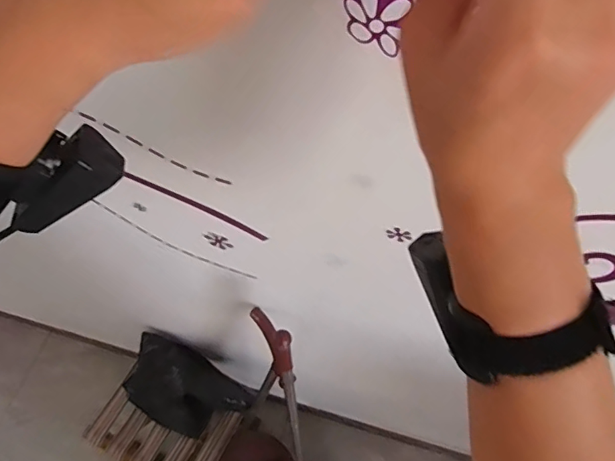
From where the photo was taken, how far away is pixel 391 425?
47.83 inches

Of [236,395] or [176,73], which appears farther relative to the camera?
[236,395]

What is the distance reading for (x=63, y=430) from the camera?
54.46 inches

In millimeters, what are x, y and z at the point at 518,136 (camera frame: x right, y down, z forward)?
(74, -33, 175)

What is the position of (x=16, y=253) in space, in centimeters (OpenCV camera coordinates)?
(-87.1, 6.8, 142.6)

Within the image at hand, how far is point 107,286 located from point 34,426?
1.460ft

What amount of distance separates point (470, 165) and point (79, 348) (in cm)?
155.7

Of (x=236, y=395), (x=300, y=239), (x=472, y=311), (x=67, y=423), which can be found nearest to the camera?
(x=472, y=311)

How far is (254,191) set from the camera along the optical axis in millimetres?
492

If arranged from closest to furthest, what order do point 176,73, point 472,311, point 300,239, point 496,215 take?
point 496,215 → point 472,311 → point 176,73 → point 300,239

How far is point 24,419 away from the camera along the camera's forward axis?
1.389m

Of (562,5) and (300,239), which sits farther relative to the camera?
(300,239)

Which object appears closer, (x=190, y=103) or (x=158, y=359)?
(x=190, y=103)

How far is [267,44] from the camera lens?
1.100 feet

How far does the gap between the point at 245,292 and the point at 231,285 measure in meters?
0.025

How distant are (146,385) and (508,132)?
1.099 metres

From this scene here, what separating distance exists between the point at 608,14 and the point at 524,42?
0.079 feet

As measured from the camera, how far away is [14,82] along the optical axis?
19.5 cm

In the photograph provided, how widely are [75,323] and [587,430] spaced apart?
1529 millimetres

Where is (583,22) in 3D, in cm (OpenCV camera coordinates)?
(7.6, -5.8, 13.8)

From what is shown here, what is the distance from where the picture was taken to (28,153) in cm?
22.5

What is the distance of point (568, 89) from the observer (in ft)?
0.522

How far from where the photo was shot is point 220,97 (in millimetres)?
389
